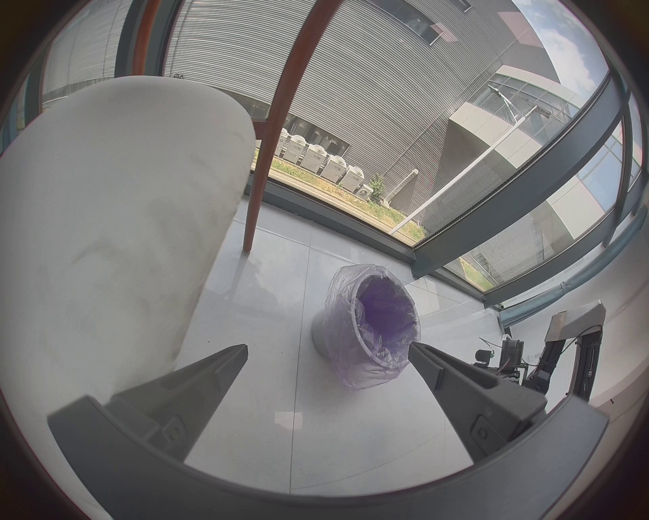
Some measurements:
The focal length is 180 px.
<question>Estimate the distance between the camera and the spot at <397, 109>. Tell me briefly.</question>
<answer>Close to 419 mm.</answer>
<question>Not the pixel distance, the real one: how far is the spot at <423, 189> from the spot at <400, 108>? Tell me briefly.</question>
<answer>Best guess: 341 mm.</answer>
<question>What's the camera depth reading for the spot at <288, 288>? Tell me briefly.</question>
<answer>530 mm, roughly.</answer>
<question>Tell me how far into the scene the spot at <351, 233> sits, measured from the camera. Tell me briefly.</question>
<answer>782 mm.</answer>
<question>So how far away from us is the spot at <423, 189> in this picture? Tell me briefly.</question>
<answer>The spot at <423, 189> sits about 649 mm away.</answer>
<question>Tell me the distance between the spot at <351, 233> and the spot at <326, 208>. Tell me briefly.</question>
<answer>I get 157 mm.</answer>
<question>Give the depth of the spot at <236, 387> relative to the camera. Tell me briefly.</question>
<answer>The depth is 333 mm.</answer>
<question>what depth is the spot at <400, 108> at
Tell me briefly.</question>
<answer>414 mm, roughly.</answer>
